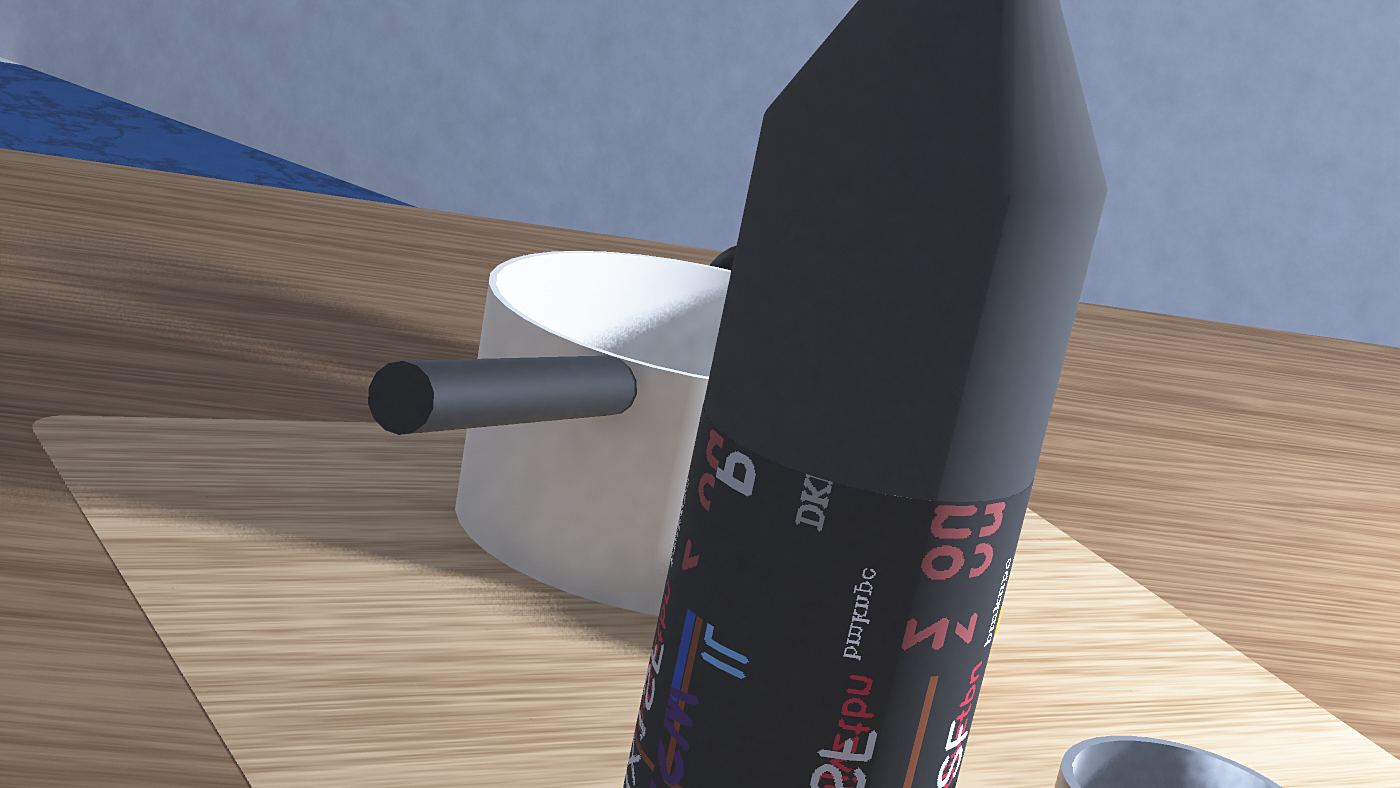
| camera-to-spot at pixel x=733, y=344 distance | 582 mm |
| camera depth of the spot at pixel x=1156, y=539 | 1074 mm |
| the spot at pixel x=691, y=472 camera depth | 605 mm |
